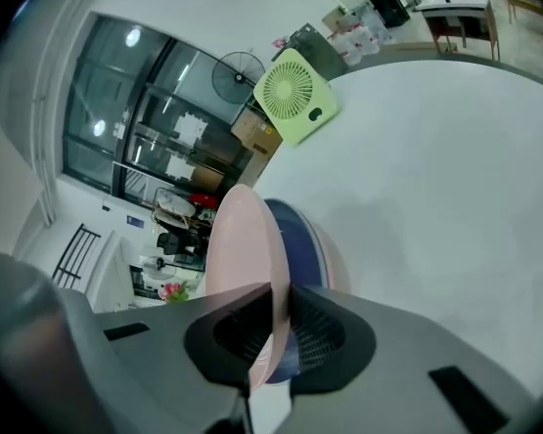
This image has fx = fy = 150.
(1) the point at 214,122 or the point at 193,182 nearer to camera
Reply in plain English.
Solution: Should be the point at 214,122.
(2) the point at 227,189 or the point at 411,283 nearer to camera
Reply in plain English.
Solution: Should be the point at 411,283.
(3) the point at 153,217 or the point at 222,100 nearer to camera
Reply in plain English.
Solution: Should be the point at 222,100.
